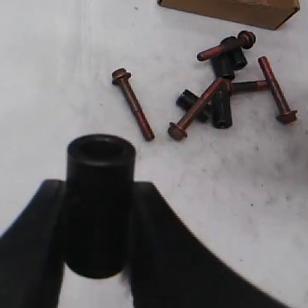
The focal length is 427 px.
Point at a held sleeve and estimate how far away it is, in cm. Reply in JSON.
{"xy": [102, 166], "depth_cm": 10.3}
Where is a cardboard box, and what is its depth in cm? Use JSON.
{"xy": [224, 3], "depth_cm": 46.8}
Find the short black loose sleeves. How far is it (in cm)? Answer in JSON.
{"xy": [223, 108], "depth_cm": 41.3}
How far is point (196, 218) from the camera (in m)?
0.368
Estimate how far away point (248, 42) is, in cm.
45.6
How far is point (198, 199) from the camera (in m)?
0.377
